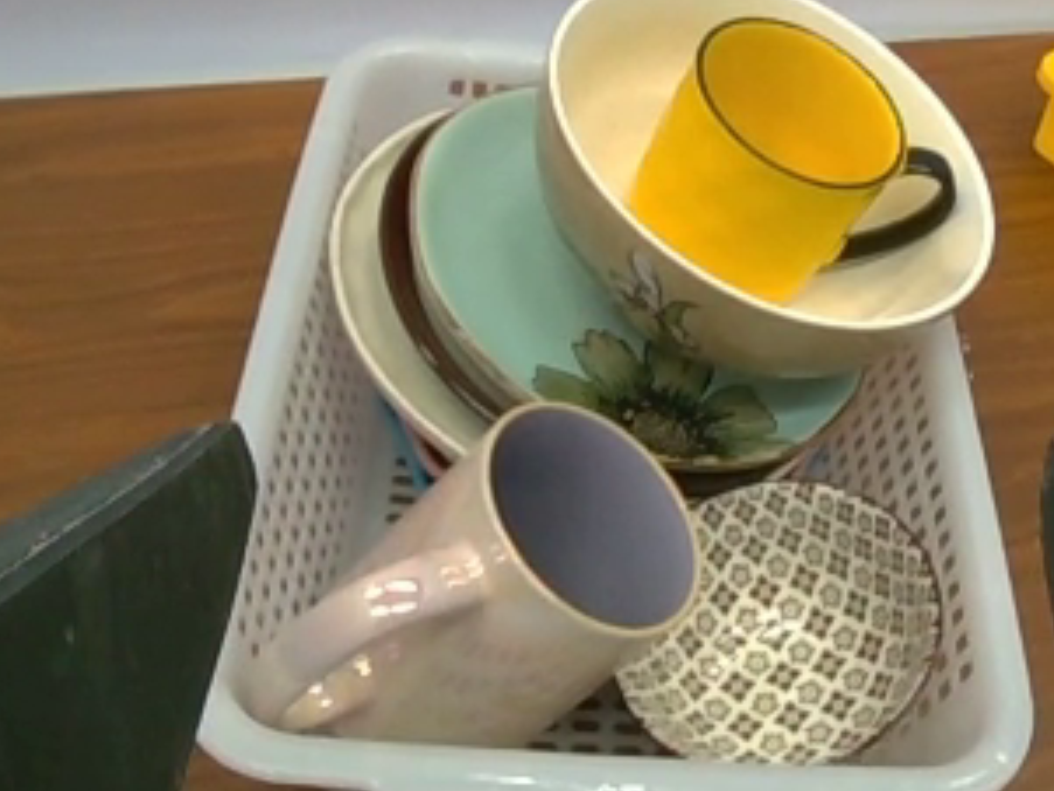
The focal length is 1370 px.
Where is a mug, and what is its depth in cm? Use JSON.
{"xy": [425, 670], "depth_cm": 41.3}
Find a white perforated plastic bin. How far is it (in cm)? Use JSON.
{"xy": [309, 407], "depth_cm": 50.0}
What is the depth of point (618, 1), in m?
0.538
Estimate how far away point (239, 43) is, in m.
0.764
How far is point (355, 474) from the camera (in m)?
0.545
